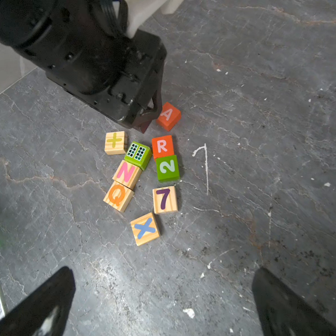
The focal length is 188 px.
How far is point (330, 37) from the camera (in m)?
0.29
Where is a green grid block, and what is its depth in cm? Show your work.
Position in the image: (137, 153)
Edges: (128, 150), (150, 160)
Size in pixels = sqrt((150 - 128)**2 + (160 - 150)**2) = 24 px
Physical size ~ 3.3 cm
Distance = focal length * physical size / size in pixels = 188 * 3.3 / 24 = 25.8 cm
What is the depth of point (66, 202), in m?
0.28
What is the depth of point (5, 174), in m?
0.31
